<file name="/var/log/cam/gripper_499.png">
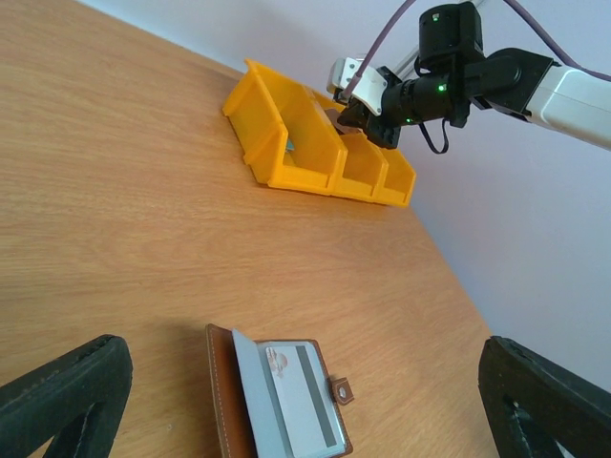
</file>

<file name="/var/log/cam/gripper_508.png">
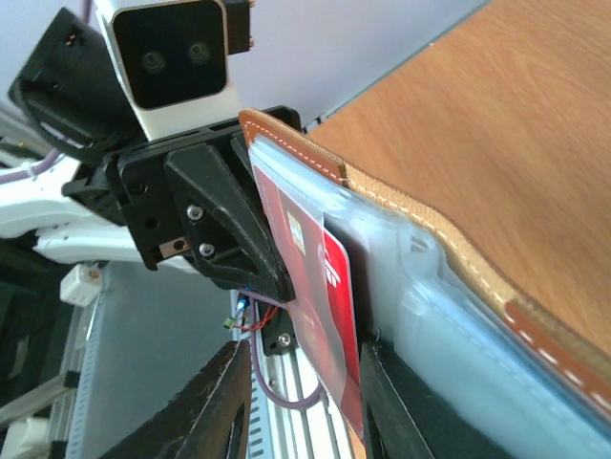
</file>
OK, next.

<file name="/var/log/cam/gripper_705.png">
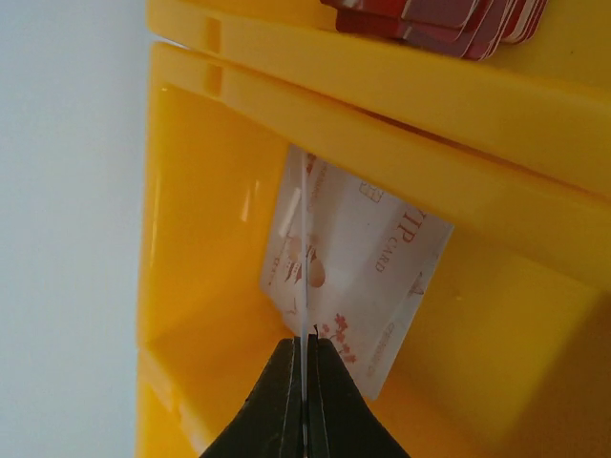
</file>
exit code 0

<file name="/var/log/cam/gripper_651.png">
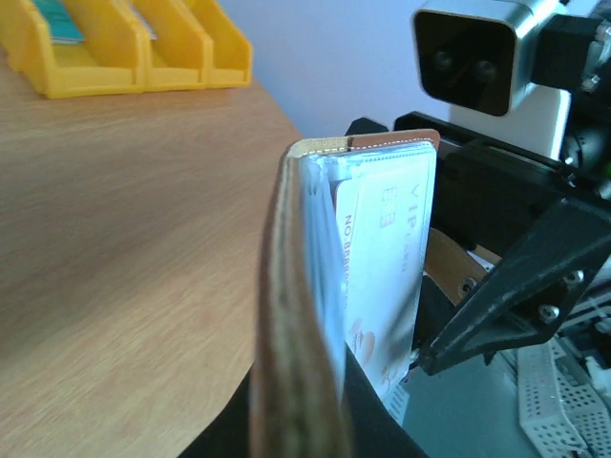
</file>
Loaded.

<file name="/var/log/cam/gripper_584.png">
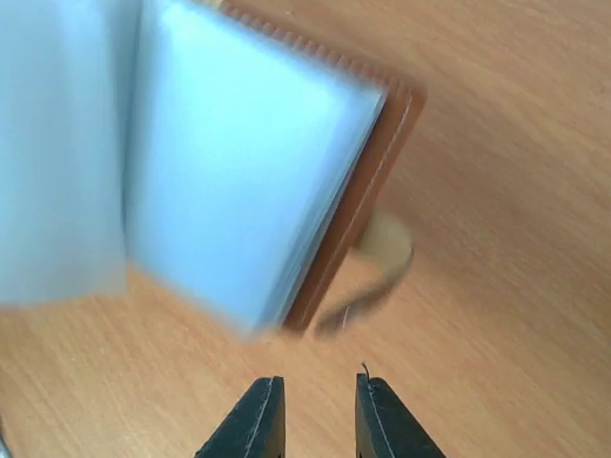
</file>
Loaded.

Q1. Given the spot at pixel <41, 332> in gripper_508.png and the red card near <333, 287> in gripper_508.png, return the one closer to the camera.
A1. The red card near <333, 287> in gripper_508.png.

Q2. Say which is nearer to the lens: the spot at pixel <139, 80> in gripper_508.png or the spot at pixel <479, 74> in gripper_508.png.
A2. The spot at pixel <139, 80> in gripper_508.png.

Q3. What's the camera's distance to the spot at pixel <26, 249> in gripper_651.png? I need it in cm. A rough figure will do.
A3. About 30 centimetres.

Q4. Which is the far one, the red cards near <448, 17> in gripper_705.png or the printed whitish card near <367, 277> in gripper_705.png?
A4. The printed whitish card.

